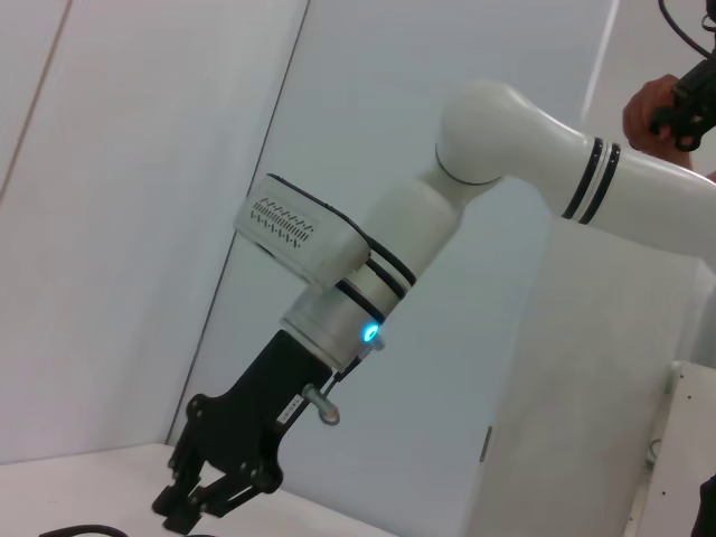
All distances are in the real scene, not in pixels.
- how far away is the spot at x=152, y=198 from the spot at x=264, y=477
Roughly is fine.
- The segment joining the spot at x=264, y=477 and the spot at x=152, y=198 has a length of 40 cm.
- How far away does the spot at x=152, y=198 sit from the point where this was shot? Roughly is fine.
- The camera sees the spot at x=152, y=198 at a depth of 74 cm.
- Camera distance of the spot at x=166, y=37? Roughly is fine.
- The range from the camera to the spot at x=166, y=37 is 69 cm.
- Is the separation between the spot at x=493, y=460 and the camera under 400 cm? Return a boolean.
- True
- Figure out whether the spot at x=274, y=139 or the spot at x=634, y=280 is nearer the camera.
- In the comparison between the spot at x=634, y=280 and the spot at x=274, y=139, the closer to the camera is the spot at x=274, y=139.
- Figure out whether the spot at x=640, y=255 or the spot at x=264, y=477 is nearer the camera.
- Comparing the spot at x=264, y=477 with the spot at x=640, y=255, the nearer to the camera is the spot at x=264, y=477.
